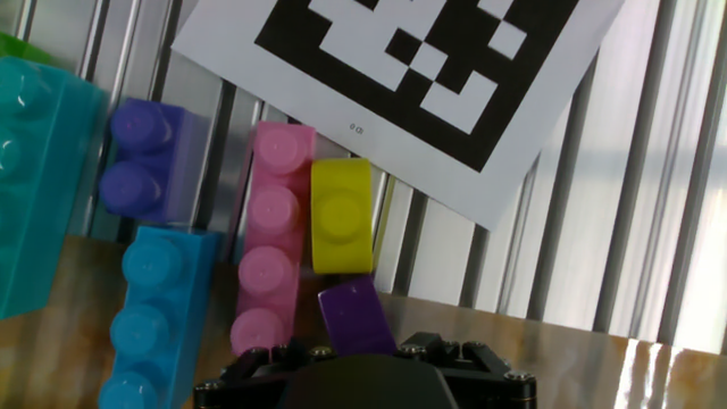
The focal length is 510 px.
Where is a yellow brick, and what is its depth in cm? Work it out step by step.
Pixel: (340, 214)
Endpoints: (341, 158), (341, 273)
Size in pixels = 273 - 158 = 115 px
True size ≈ 6.0 cm
Distance = focal length × true size / size in pixels = 510 × 6.0 / 115 = 26.6 cm
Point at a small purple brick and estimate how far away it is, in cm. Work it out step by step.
Pixel: (354, 316)
Endpoints: (328, 332), (383, 312)
Size in pixels = √((383 - 328)² + (332 - 312)²) = 59 px
True size ≈ 3.1 cm
Distance = focal length × true size / size in pixels = 510 × 3.1 / 59 = 26.8 cm
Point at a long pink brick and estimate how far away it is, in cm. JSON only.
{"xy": [270, 236], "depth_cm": 26.5}
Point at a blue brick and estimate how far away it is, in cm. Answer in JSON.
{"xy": [156, 315], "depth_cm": 23.8}
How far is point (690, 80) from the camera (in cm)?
30.6
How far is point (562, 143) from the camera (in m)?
0.303
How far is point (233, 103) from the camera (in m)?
0.297
